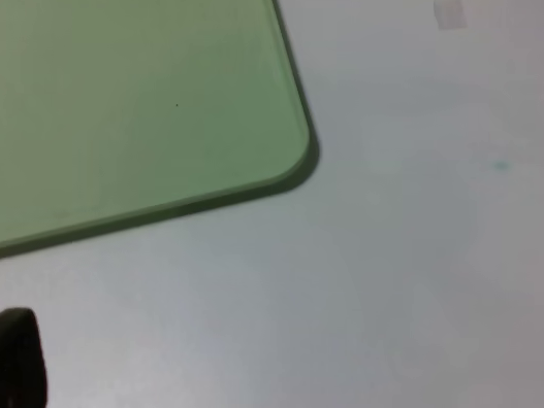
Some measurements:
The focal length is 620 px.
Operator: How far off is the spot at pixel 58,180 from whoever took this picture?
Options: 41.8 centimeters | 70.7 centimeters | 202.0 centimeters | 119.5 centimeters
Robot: 41.8 centimeters
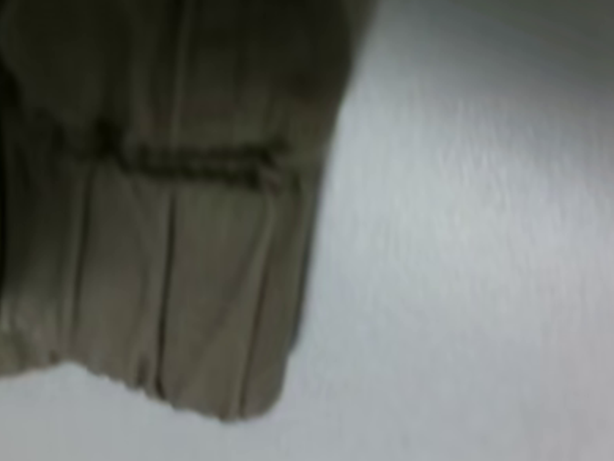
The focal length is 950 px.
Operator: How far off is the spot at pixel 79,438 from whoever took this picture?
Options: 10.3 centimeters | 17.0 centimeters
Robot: 17.0 centimeters
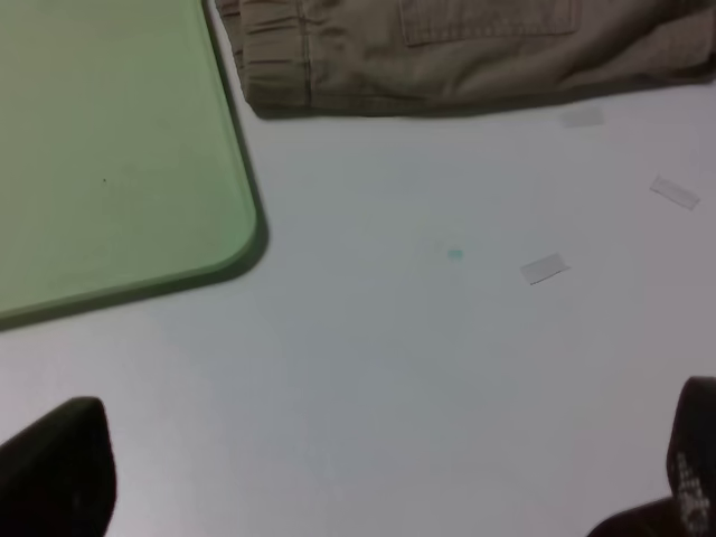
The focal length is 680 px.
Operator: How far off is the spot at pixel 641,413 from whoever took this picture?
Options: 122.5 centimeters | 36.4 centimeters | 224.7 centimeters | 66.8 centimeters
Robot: 36.4 centimeters
